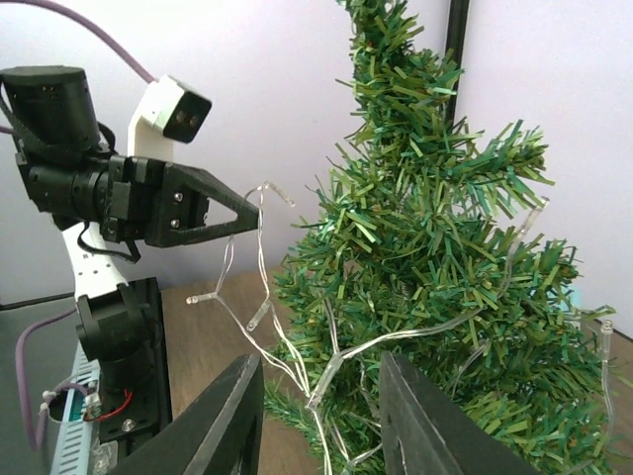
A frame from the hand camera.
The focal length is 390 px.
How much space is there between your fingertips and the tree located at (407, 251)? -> Close to 3.7 inches.
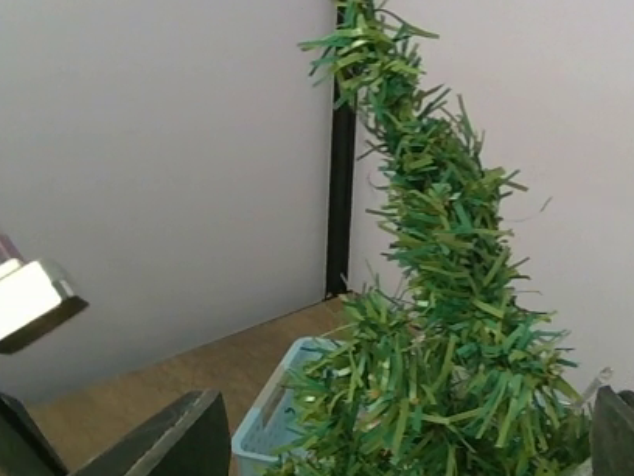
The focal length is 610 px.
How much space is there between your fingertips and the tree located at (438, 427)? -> Close to 3.8 inches.
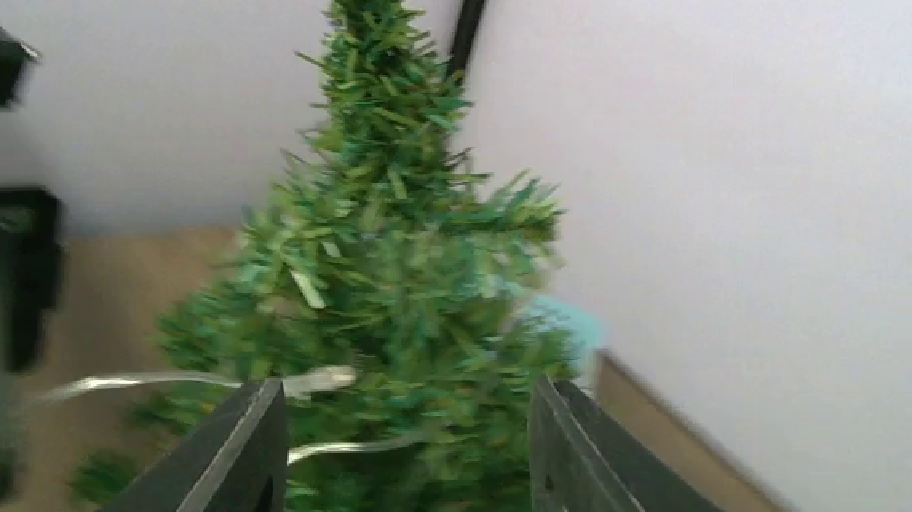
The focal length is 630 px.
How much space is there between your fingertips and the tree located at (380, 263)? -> Close to 3.7 inches.
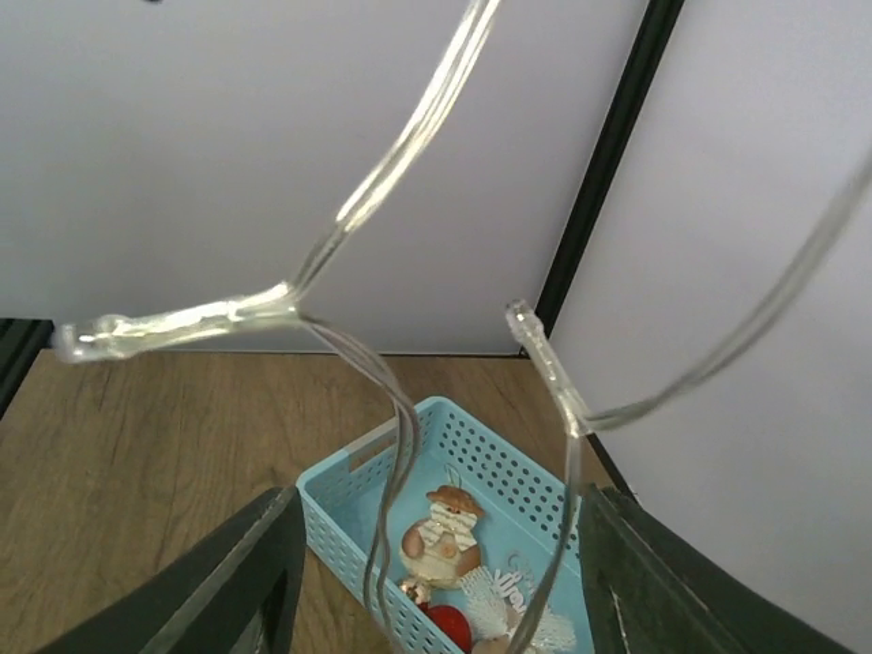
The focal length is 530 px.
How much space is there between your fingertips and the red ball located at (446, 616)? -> Close to 16.1 inches.
